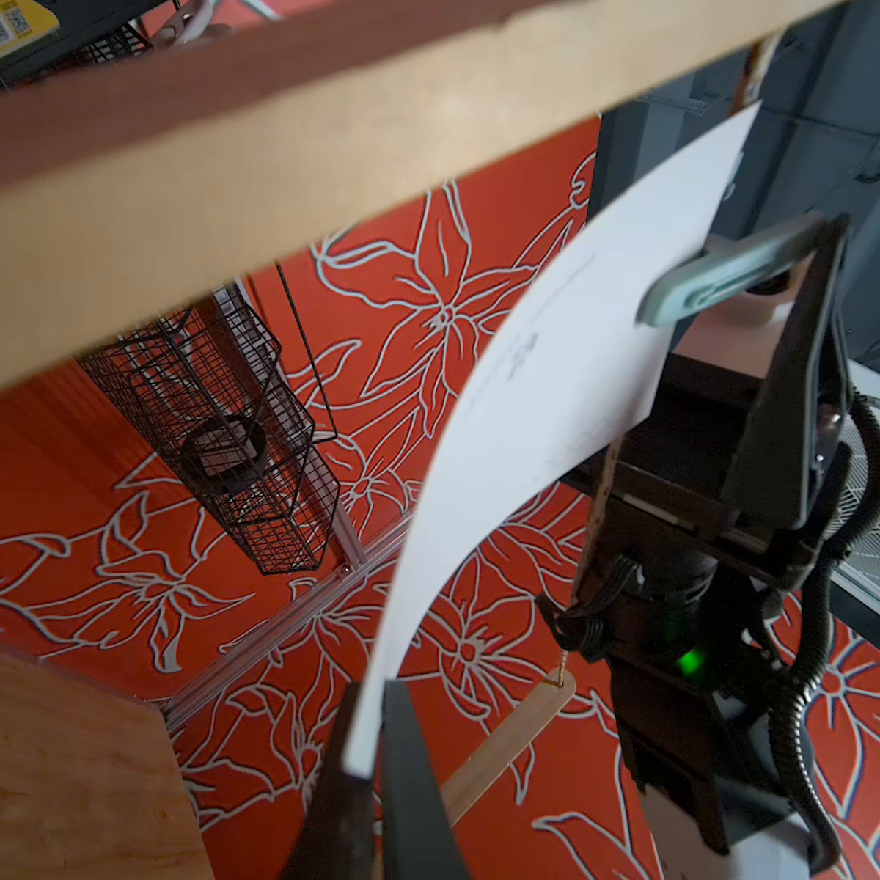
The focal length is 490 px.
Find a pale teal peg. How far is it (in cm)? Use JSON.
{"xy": [716, 281], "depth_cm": 11.8}
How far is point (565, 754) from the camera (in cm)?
73.1
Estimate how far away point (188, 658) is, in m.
0.806
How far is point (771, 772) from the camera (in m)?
0.224
